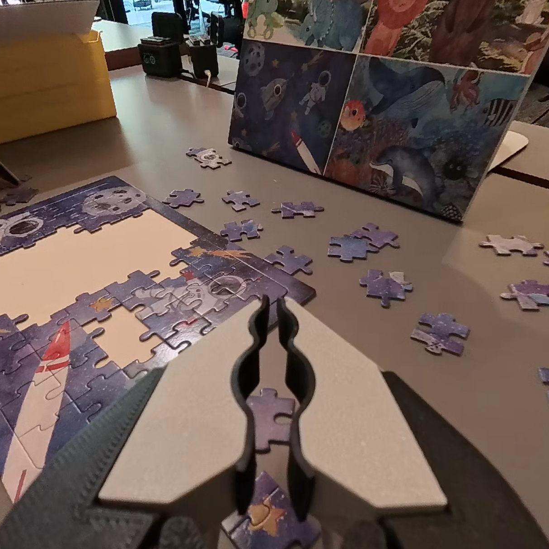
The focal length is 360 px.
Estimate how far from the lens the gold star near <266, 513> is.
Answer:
151mm.
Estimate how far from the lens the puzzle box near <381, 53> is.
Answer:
369mm.
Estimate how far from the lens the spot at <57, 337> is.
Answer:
242mm.
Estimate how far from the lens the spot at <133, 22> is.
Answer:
5537mm.
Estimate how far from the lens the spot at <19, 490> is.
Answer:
163mm.
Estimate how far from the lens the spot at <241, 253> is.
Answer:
315mm.
